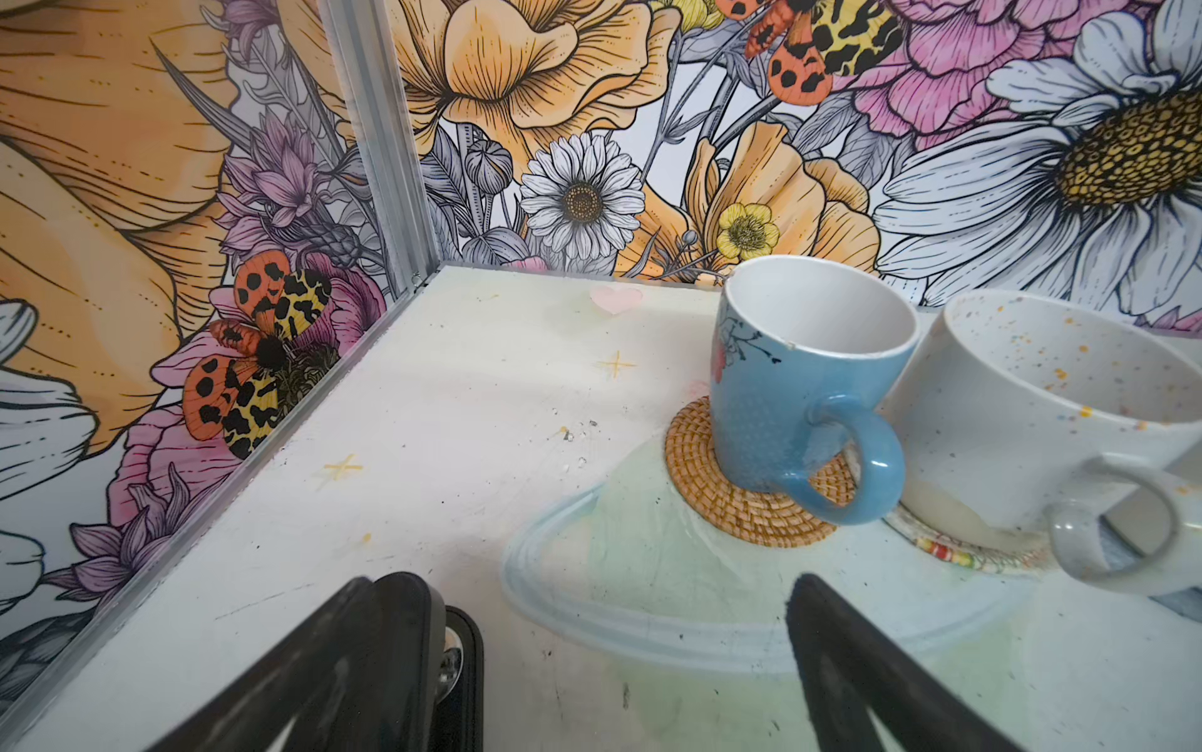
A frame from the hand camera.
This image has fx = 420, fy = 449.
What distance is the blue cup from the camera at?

17.4 cm

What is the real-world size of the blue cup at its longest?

11.5 cm

